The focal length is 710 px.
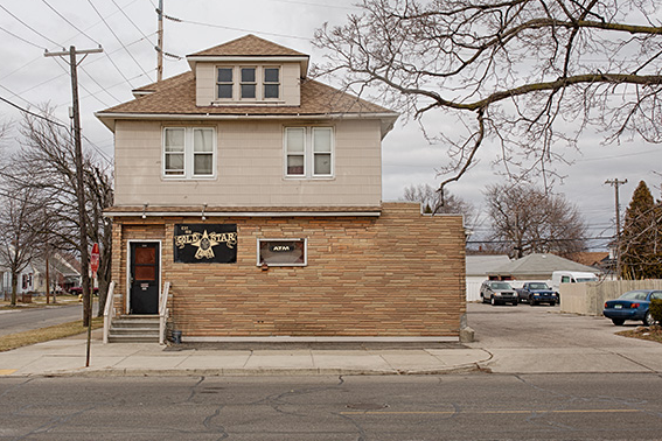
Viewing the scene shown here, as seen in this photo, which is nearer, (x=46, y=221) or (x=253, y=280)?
(x=253, y=280)

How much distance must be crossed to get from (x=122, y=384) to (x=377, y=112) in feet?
35.4

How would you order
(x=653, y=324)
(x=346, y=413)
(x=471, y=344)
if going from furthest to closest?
(x=653, y=324) → (x=471, y=344) → (x=346, y=413)

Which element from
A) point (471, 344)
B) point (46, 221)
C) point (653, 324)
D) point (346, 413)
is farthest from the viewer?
point (46, 221)

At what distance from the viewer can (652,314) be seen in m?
24.6

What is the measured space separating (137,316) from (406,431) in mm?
13198

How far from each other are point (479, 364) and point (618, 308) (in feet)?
47.4

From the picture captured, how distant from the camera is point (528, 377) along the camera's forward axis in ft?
51.5

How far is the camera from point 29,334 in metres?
24.4

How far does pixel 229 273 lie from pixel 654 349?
12.2 metres

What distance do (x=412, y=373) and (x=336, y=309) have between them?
5.34 m

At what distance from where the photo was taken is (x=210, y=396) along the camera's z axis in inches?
502

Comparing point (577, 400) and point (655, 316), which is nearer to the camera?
point (577, 400)

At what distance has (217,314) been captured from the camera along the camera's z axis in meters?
20.8

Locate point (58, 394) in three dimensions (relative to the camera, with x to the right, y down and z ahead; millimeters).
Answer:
(-4991, 3204, 12739)

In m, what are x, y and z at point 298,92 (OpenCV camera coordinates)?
(-1.02, -3.96, 21.89)

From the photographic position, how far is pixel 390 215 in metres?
21.4

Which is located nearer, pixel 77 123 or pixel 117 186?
pixel 117 186

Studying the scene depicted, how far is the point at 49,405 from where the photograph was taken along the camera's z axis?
11.6 meters

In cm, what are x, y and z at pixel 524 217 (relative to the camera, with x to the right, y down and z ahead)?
(2118, -32, 7901)

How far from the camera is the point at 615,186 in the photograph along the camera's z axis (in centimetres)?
4562

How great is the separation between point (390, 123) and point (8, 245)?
44.1m

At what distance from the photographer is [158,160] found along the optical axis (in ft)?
69.9
